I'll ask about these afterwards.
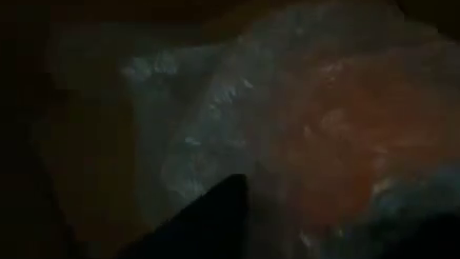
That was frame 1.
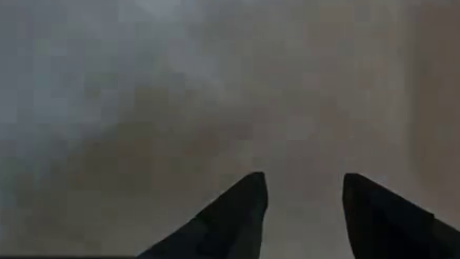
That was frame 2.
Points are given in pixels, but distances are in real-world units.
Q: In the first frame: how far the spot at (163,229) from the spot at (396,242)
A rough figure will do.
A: ~5 centimetres
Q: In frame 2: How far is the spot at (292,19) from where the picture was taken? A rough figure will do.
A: 12 centimetres.
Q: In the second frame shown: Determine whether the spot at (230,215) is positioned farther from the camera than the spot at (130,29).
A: No.
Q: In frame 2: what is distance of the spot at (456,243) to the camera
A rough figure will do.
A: Roughly 6 centimetres from the viewpoint.
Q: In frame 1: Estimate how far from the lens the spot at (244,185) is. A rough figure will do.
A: 10 centimetres from the camera.
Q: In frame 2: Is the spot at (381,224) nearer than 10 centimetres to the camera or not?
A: Yes.
